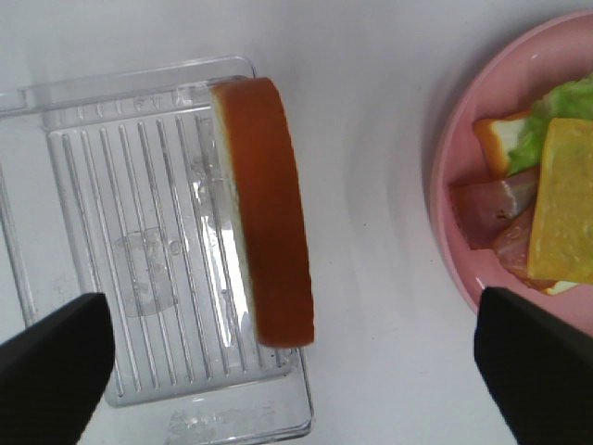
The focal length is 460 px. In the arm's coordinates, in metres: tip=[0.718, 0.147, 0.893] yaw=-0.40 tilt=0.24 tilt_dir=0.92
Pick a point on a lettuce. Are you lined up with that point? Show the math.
Lettuce: pixel (569, 99)
Where the gripper would land: (288, 293)
Error right in the image ≈ 0.159 m
Error up in the image ≈ 0.073 m
Image right, in the arm's axes = (cos(yaw), sin(yaw)) = (cos(-0.40), sin(-0.40)) = (0.921, -0.389)
Image up, in the arm's axes = (-sin(yaw), cos(yaw)) = (0.389, 0.921)
Move = error right * image right + error up * image up = 0.159 * (0.921, -0.389) + 0.073 * (0.389, 0.921) = (0.175, 0.005) m
Target = tip + move = (0.718, 0.147) + (0.175, 0.005) = (0.893, 0.152) m
Distance to move = sqrt(0.175^2 + 0.005^2) = 0.175 m
Lined up (within 0.02 m)? 0.175 >= 0.02, so no
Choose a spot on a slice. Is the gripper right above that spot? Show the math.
Slice: pixel (256, 157)
Where the gripper would land: (288, 293)
Error right in the image ≈ -0.011 m
Error up in the image ≈ 0.042 m
Image right, in the arm's axes = (cos(yaw), sin(yaw)) = (cos(-0.40), sin(-0.40)) = (0.921, -0.389)
Image up, in the arm's axes = (-sin(yaw), cos(yaw)) = (0.389, 0.921)
Move = error right * image right + error up * image up = -0.011 * (0.921, -0.389) + 0.042 * (0.389, 0.921) = (0.006, 0.043) m
Target = tip + move = (0.718, 0.147) + (0.006, 0.043) = (0.724, 0.190) m
Distance to move = sqrt(0.006^2 + 0.043^2) = 0.043 m
Lined up (within 0.02 m)? 0.043 >= 0.02, so no
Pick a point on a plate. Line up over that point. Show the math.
Plate: pixel (552, 55)
Where the gripper would land: (288, 293)
Error right in the image ≈ 0.160 m
Error up in the image ≈ 0.100 m
Image right, in the arm's axes = (cos(yaw), sin(yaw)) = (cos(-0.40), sin(-0.40)) = (0.921, -0.389)
Image up, in the arm's axes = (-sin(yaw), cos(yaw)) = (0.389, 0.921)
Move = error right * image right + error up * image up = 0.160 * (0.921, -0.389) + 0.100 * (0.389, 0.921) = (0.186, 0.030) m
Target = tip + move = (0.718, 0.147) + (0.186, 0.030) = (0.904, 0.177) m
Distance to move = sqrt(0.186^2 + 0.030^2) = 0.188 m
Lined up already (within 0.02 m)? 0.188 >= 0.02, so no
